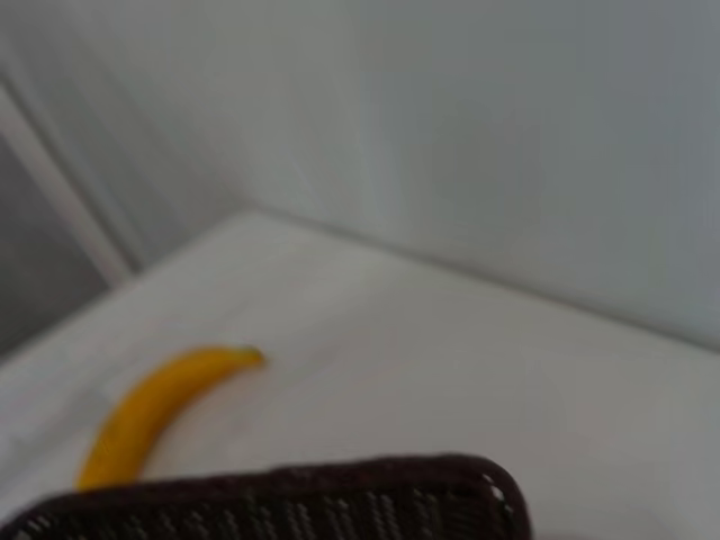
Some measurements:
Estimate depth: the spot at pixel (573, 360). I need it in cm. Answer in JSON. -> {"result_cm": 54.0}
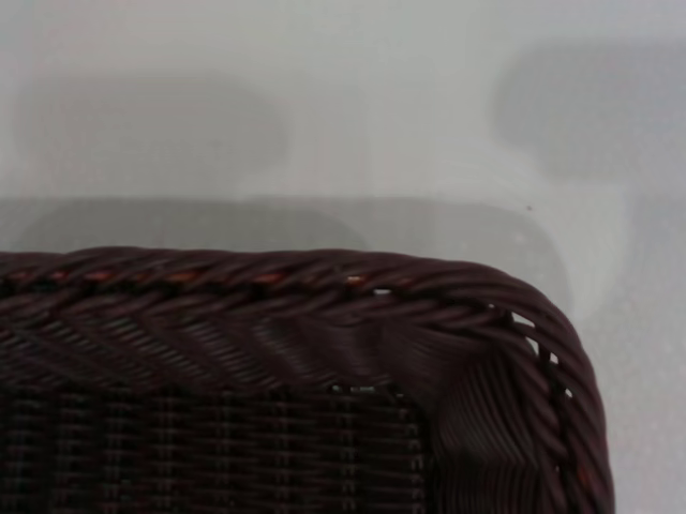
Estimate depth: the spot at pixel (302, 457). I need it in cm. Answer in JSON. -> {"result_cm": 26.5}
